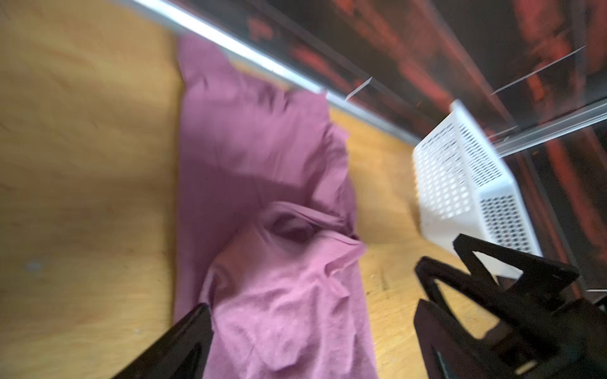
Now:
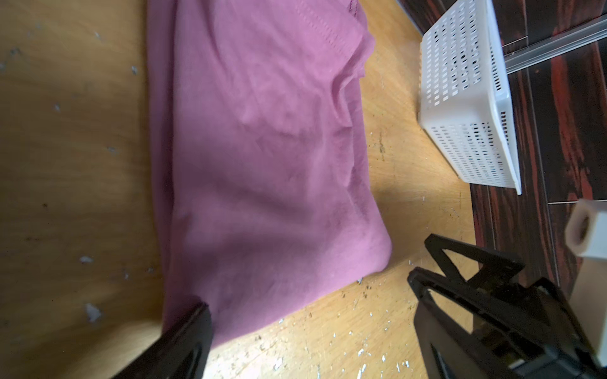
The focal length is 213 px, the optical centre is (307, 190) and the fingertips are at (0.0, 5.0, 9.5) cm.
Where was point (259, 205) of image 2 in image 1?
out of view
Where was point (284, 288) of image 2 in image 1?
out of view
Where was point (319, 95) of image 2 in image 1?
[316, 285]
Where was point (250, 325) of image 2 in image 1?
out of view
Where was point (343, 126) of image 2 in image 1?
[341, 297]
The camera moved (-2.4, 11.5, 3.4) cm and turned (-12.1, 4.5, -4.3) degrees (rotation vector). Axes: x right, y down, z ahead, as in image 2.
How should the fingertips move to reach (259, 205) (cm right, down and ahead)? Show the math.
Match in image 1: out of view, so can't triangulate
Estimated depth ~ 12.3 cm
Right of the camera = (x - centre x) * depth / focal length = (259 - 307) * 12.3 / 213 = -2.8 cm
Down from the camera = (y - centre y) * depth / focal length = (205 - 190) * 12.3 / 213 = 0.9 cm
Offset = (right, down, depth) - fingertips = (-2.8, 0.9, 12.3) - (0.0, 5.0, 9.5) = (-2.8, -4.1, 2.8) cm
Between the fingers? no
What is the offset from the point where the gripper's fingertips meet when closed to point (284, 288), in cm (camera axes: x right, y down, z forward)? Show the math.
Match in image 1: out of view, so can't triangulate
Estimated depth ~ 12.4 cm
Right of the camera ~ -1.4 cm
Down from the camera ~ 5.4 cm
Offset = (right, down, depth) - fingertips = (-1.4, 5.4, 12.4) - (0.0, 5.0, 9.5) = (-1.4, 0.4, 2.9) cm
Between the fingers? no
